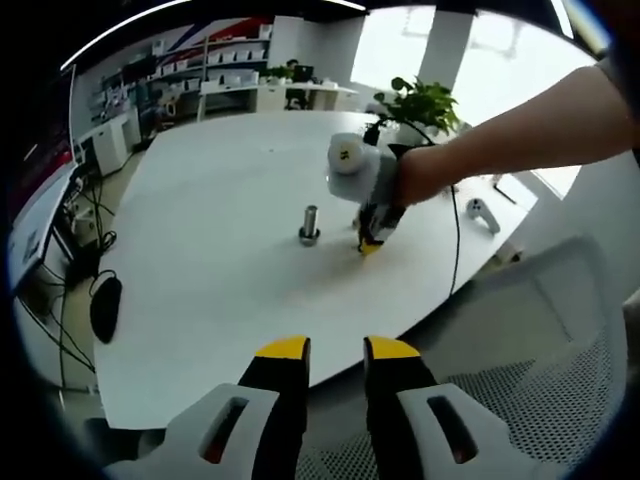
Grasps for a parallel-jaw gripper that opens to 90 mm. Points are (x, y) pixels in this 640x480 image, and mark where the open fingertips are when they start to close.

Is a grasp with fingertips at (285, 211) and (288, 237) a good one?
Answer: No

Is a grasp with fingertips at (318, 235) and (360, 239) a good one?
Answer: No

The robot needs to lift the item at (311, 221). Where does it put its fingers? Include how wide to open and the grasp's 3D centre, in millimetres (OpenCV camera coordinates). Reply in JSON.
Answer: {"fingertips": [[293, 218], [326, 229]], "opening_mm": 58, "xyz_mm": [-39, -33, 334]}

